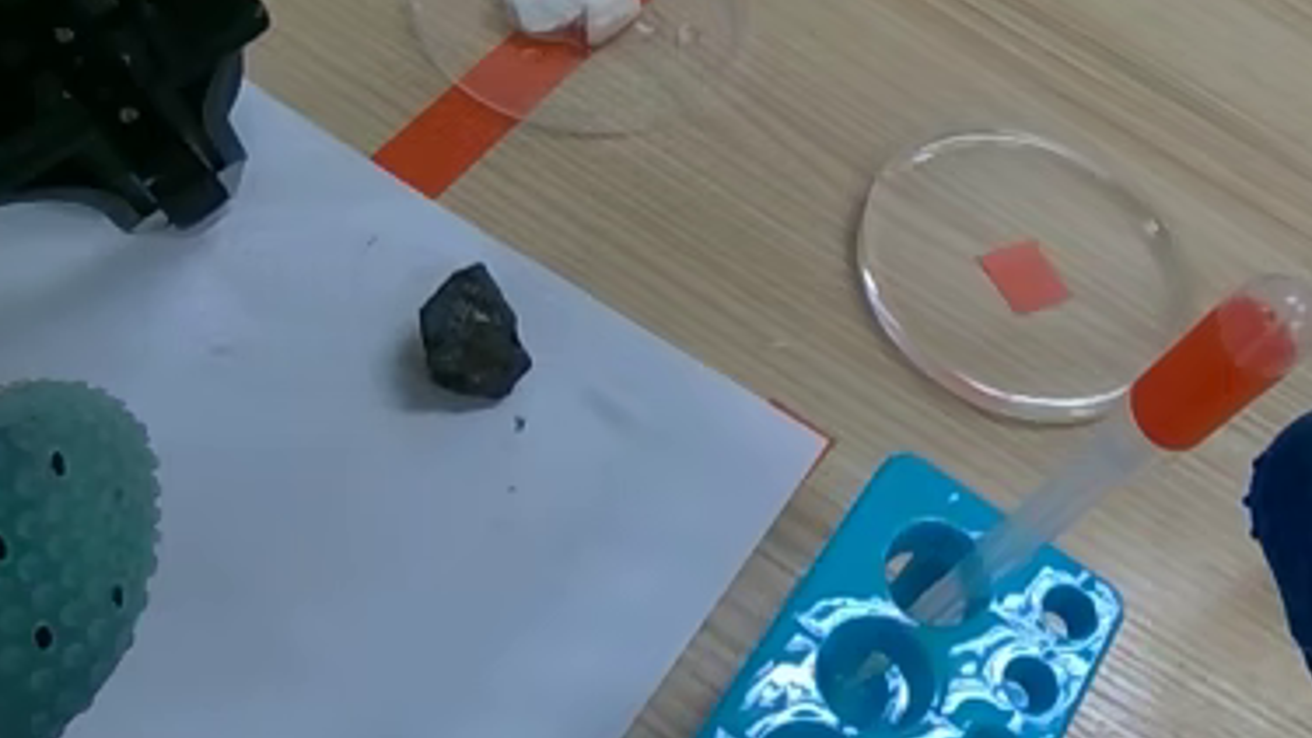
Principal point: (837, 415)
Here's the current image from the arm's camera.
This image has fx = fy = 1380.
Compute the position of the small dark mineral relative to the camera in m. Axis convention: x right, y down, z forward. (-0.081, -0.020, 0.302)
